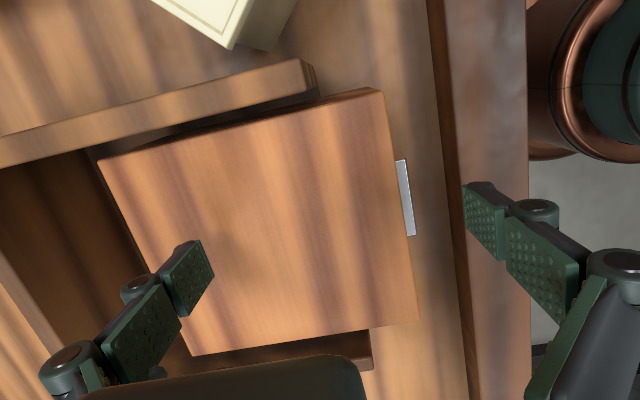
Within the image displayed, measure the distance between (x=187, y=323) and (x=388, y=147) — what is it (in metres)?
0.185

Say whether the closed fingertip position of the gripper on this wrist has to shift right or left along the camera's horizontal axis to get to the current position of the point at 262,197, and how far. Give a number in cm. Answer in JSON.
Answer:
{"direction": "left", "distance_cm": 4.0}

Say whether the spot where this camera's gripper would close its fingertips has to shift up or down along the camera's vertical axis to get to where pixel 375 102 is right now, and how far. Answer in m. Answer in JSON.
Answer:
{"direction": "up", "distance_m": 0.070}

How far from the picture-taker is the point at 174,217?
0.201m

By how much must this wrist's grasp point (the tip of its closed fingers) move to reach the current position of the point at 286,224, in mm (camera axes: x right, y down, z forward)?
(-26, -3, 29)

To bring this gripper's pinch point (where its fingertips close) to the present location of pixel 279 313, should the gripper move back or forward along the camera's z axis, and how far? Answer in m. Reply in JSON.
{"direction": "forward", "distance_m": 0.053}

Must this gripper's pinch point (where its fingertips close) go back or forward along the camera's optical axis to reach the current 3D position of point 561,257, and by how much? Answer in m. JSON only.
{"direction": "back", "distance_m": 0.078}

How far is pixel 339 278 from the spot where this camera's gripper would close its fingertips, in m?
0.054

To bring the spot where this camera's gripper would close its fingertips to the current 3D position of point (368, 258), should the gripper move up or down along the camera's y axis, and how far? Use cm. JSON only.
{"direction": "down", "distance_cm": 2.0}

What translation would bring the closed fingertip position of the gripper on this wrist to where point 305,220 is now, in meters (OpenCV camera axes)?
(-0.014, -0.005, 0.027)

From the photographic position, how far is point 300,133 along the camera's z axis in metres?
0.180

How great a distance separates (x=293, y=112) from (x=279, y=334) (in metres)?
0.155

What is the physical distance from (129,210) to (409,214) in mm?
185

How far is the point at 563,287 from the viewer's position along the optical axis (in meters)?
0.093

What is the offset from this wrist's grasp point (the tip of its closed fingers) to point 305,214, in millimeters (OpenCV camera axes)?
(-14, -9, 26)

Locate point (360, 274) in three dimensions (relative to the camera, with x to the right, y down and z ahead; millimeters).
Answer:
(27, 49, 211)

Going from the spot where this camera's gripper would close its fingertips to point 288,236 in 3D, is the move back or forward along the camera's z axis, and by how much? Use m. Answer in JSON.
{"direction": "forward", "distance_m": 0.032}

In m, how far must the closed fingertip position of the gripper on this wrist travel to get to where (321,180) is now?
0.034

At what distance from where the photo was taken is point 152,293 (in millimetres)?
132

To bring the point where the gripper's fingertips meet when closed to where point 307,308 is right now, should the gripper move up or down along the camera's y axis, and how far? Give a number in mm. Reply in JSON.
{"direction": "down", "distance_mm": 57}
